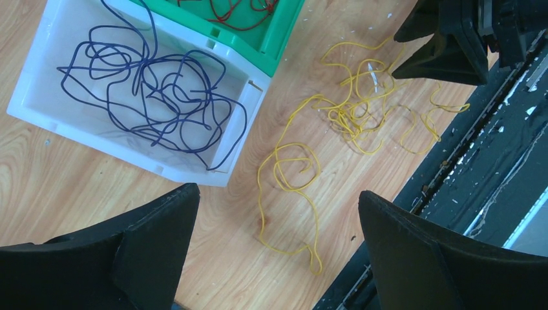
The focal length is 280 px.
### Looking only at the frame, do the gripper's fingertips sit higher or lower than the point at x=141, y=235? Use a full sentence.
The gripper's fingertips are higher in the frame.

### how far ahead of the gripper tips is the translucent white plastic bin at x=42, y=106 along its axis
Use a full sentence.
The forward offset of the translucent white plastic bin at x=42, y=106 from the gripper's fingertips along the approach axis is 91 millimetres.

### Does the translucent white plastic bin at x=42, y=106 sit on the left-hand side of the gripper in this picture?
Yep.

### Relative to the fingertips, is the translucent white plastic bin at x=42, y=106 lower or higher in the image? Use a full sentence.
The translucent white plastic bin at x=42, y=106 is higher in the image.

